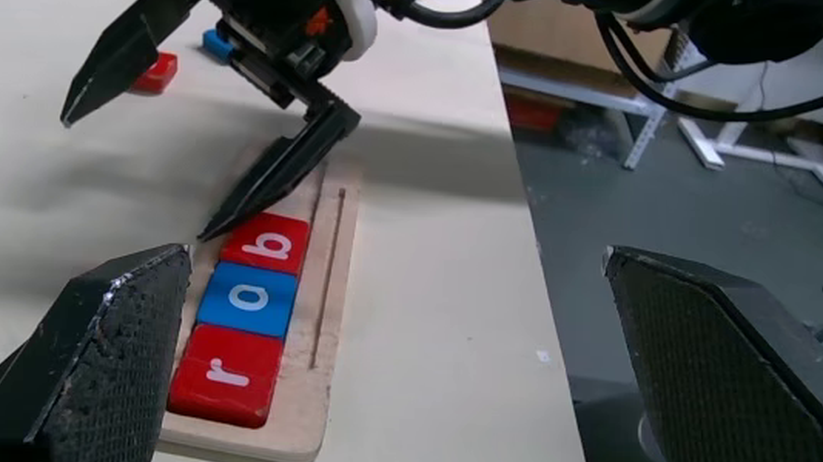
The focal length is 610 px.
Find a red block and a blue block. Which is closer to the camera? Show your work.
Red block: at (228, 367), depth ≈ 20.7 cm
Blue block: at (245, 297), depth ≈ 23.2 cm
Depths: 20.7 < 23.2
Closer: red block
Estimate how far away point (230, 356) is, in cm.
21.1
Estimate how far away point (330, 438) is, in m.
0.205
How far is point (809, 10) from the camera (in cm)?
28.0
